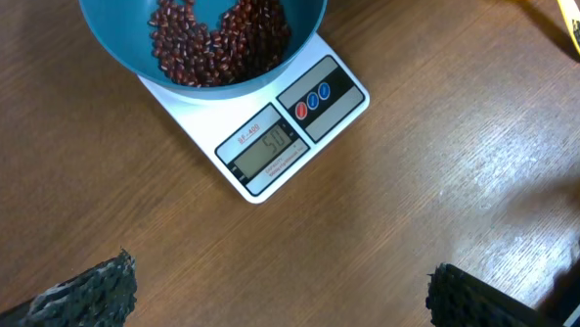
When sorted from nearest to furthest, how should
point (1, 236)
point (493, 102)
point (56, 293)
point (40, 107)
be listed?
point (56, 293) < point (1, 236) < point (40, 107) < point (493, 102)

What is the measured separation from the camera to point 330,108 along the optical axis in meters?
0.298

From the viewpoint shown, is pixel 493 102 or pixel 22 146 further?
pixel 493 102

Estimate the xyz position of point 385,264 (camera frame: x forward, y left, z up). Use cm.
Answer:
(29.6, -9.0, -9.5)

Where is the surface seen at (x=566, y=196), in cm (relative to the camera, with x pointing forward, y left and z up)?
(32.1, -28.2, -3.3)

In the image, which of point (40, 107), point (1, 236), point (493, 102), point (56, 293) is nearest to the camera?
point (56, 293)

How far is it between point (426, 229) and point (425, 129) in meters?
0.099

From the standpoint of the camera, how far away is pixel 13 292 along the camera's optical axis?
268 millimetres

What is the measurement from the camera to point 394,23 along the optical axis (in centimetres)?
33.7

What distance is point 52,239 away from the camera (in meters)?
0.277

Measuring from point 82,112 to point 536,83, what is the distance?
0.464 metres

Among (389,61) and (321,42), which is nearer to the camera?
(321,42)

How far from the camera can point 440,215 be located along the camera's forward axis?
12.12 inches

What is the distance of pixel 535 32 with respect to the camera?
349 millimetres

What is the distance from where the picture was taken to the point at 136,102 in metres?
0.303

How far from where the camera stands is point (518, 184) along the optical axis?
319 mm

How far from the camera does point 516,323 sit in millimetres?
64

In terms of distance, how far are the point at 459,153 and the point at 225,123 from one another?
23.2cm

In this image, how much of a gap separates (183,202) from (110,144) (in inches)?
3.47

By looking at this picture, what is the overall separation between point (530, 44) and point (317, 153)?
0.879ft

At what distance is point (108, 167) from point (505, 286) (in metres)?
0.392

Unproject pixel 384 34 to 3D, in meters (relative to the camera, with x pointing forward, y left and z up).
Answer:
(0.334, -0.100, 0.135)

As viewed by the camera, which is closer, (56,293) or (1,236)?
(56,293)
